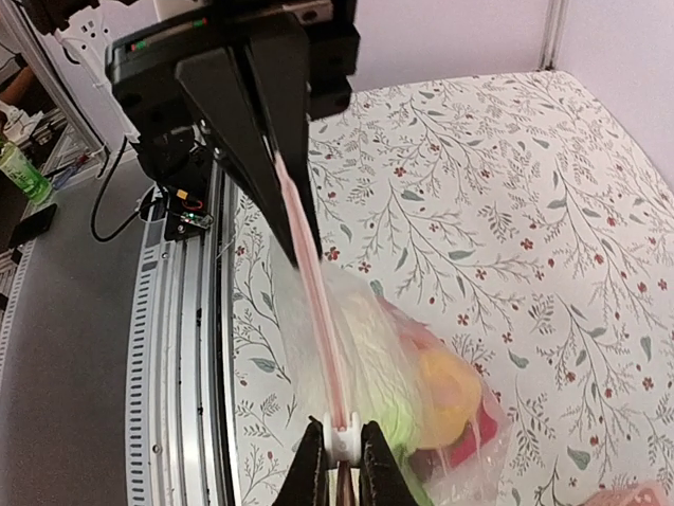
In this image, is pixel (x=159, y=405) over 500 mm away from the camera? no
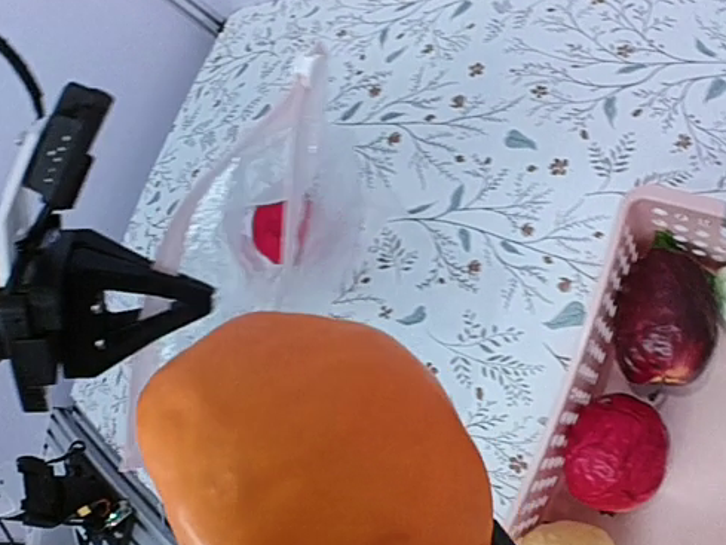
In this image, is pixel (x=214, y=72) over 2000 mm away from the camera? no
